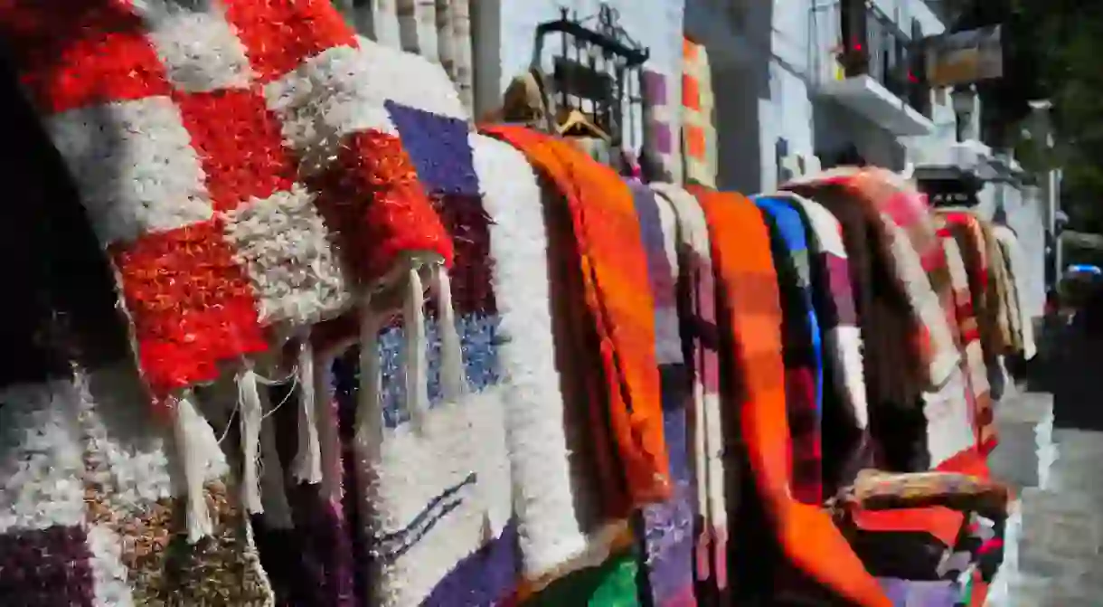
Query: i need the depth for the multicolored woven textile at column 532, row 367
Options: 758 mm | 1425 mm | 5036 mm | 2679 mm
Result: 2679 mm
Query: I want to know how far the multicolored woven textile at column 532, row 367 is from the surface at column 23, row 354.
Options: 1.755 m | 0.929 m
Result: 0.929 m
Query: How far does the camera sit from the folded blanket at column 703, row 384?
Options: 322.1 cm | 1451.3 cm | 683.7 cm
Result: 322.1 cm
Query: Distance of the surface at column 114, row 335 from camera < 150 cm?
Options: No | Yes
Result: No
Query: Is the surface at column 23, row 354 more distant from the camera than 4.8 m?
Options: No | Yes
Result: No
